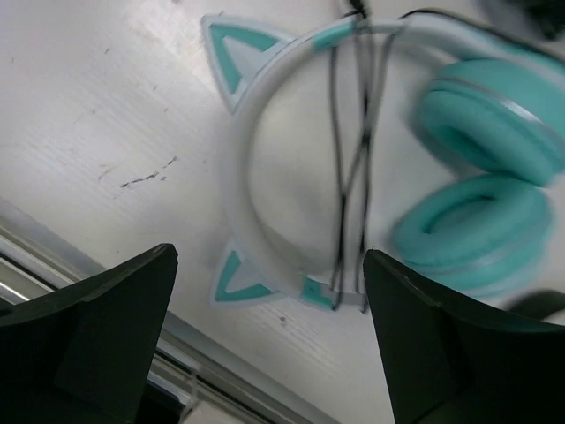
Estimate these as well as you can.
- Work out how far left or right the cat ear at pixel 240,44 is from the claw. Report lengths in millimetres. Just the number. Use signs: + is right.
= -20
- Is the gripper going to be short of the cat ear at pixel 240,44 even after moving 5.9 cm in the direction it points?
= yep
